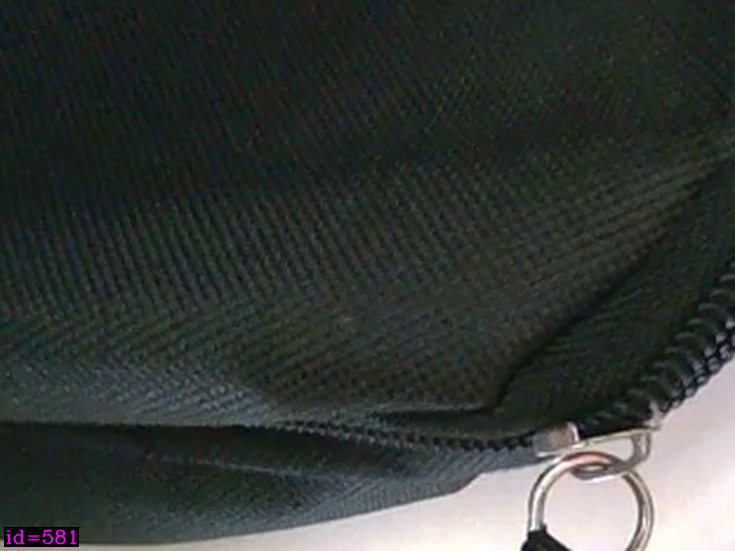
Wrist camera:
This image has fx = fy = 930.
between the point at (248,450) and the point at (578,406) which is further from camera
point at (248,450)
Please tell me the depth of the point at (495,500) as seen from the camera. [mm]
157
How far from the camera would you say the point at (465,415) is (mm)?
108
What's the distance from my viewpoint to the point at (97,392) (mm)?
117
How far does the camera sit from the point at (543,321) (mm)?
107
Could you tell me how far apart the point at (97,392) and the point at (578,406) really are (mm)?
58
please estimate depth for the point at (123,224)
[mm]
118
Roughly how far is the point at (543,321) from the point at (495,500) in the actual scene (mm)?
60
